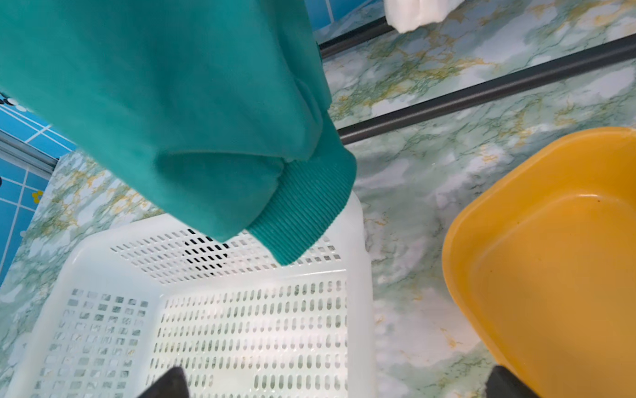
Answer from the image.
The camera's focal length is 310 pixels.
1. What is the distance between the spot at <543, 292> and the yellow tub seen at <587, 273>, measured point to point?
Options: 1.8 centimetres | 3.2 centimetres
3.2 centimetres
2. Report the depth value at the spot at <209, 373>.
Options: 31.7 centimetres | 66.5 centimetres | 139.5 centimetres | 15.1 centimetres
31.7 centimetres
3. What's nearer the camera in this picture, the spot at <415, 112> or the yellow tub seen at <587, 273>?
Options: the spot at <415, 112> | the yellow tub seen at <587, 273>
the yellow tub seen at <587, 273>
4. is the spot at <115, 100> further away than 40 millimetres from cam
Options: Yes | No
Yes
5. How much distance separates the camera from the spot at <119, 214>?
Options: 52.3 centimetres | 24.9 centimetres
52.3 centimetres
